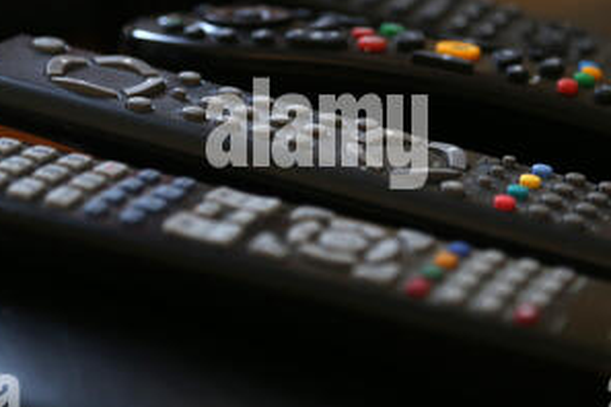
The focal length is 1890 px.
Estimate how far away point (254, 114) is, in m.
0.47
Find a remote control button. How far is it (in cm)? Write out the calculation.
Location: (85, 87)
Edge pixels: (50, 79), (116, 95)
Apparent span = √((116 − 50)² + (95 − 79)²) = 68 px
True span ≈ 1.7 cm
Distance = focal length × true span ÷ apparent span = 1890 × 1.7 ÷ 68 = 47.2 cm
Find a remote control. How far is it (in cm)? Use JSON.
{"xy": [365, 190], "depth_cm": 44.4}
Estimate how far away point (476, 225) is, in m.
0.43
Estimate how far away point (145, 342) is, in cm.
41.5
